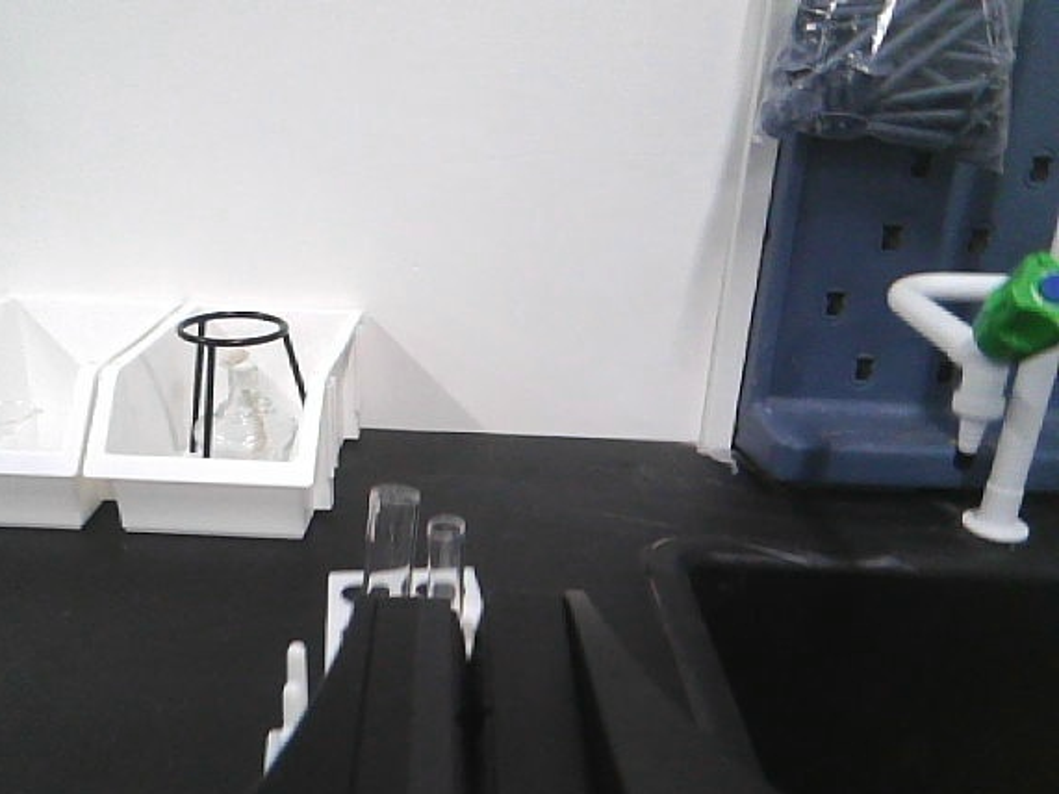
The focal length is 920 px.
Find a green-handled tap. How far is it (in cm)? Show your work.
Pixel: (1015, 325)
Edge pixels: (1016, 269), (1016, 360)
Apparent size = 360 - 269 = 91 px
Physical size ≈ 4.7 cm
Distance from the camera = focal length * physical size / apparent size = 920 * 4.7 / 91 = 47.5 cm
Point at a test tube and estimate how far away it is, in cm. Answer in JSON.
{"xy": [394, 509], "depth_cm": 34.6}
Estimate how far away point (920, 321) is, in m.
0.556
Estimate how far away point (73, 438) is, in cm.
62.2
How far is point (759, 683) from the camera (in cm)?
67.3
